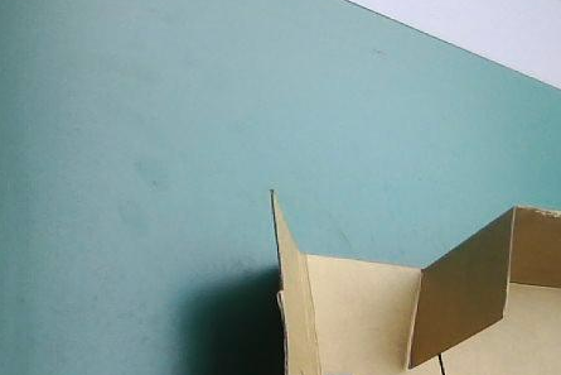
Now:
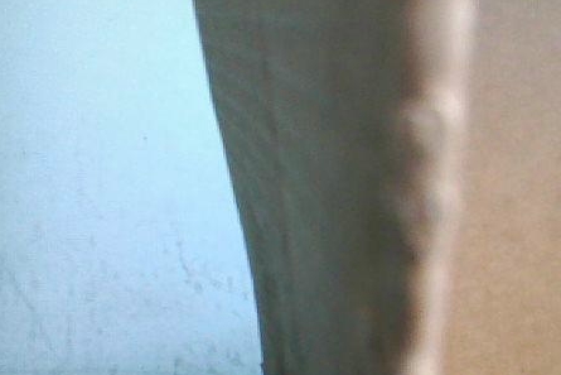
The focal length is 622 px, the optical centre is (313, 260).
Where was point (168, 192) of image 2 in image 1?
[445, 220]
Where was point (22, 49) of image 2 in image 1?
[351, 110]
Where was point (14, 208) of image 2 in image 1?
[365, 223]
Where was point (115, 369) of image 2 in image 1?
hidden
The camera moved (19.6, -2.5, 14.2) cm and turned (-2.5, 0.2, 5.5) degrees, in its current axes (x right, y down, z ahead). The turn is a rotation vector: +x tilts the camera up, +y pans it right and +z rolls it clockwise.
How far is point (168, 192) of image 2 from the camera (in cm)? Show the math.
Same point in image 1: (445, 220)
Lens distortion: small
With the camera's turn undone = (445, 220) rotated by (2.5, -0.2, -5.5) degrees = (438, 180)
Disparity in x = 438 - 168 = 270 px
Pixels from centre = 438 - 313 = 125 px
Depth = (focal length * move right - pixels from centre * move ahead) / disparity = (622 * 19.6 - 125 * 14.2) / 270 = (12191.2 - 1775) / 270 = 10416.2 / 270 = 38.6 cm
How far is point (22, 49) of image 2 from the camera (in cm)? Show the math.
Same point in image 1: (351, 110)
Lens distortion: small
With the camera's turn undone = (351, 110) rotated by (2.5, -0.2, -5.5) degrees = (333, 78)
Disparity in x = 333 - 22 = 311 px
Pixels from centre = 333 - 313 = 20 px
Depth = (focal length * move right - pixels from centre * move ahead) / disparity = (622 * 19.6 - 20 * 14.2) / 311 = (12191.2 - 284) / 311 = 11907.2 / 311 = 38.3 cm
